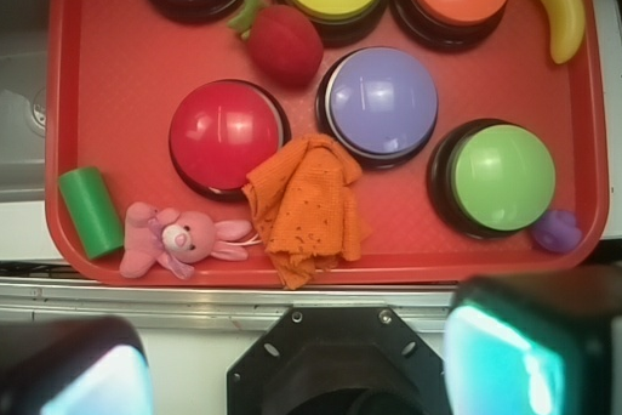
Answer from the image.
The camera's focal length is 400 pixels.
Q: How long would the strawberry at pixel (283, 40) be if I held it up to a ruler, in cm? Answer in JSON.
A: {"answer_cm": 6.5}
